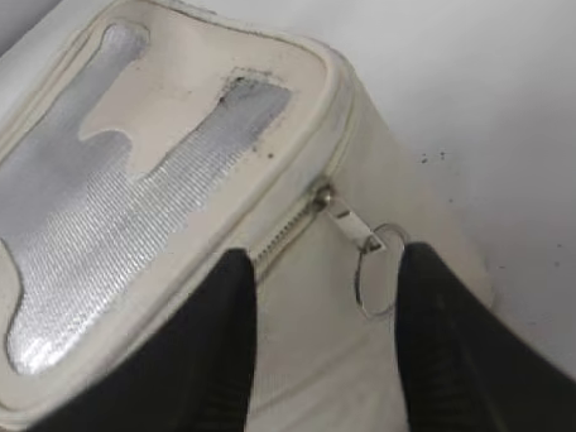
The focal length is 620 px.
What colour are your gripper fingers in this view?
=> My gripper fingers are black.
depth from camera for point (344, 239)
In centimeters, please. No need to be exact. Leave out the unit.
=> 19
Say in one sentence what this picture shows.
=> It shows my two gripper fingers positioned around the ring of a zip pull on a pale zipped case.
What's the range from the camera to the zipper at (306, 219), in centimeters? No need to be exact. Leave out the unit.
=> 18
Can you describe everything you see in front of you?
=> I see a cream-coloured zipped case or pouch with silvery-grey textured patches on its top, resting on a pale surface. A metal zip pull with a ring hangs near one corner. Two dark gripper fingers reach in from the bottom of the view, on either side of the ring.
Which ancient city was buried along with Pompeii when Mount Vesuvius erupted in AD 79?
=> Herculaneum
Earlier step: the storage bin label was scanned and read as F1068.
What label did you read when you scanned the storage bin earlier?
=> The storage bin label read F1068.
